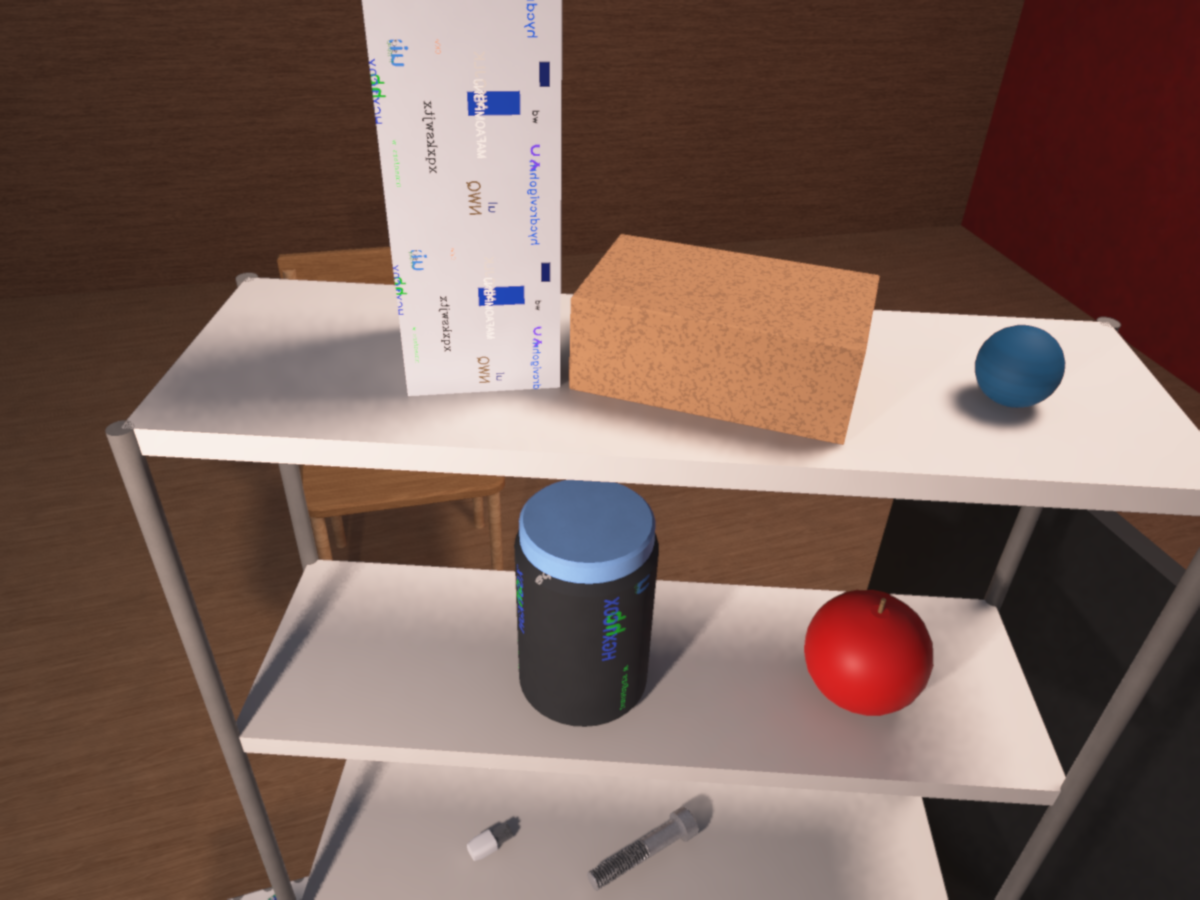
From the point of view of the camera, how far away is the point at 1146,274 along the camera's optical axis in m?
3.399

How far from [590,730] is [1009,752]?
0.256m

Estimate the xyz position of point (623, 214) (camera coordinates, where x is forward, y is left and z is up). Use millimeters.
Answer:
(3969, -104, 1041)

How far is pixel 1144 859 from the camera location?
0.682 m

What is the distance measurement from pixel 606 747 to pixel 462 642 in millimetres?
125

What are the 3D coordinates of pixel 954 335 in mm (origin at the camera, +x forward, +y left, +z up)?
(497, -196, 63)

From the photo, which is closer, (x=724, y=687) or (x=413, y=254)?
(x=413, y=254)

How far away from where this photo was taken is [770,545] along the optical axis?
2.519 meters

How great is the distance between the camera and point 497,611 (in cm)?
62.7

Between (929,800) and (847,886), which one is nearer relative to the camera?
(847,886)

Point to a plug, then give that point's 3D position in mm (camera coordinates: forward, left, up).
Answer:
(489, 841), at (716, 88, -312)

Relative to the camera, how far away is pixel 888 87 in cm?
392.1

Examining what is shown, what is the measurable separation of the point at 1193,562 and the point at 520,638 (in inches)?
13.77

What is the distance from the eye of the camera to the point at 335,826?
737 mm

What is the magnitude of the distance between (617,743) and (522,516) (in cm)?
15.7

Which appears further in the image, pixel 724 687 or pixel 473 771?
pixel 473 771

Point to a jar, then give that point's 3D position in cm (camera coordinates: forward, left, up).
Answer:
[585,600], at (48.1, 0.8, -8.1)

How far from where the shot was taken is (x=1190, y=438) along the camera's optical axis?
42.3 cm

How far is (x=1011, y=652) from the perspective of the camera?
2.006 feet
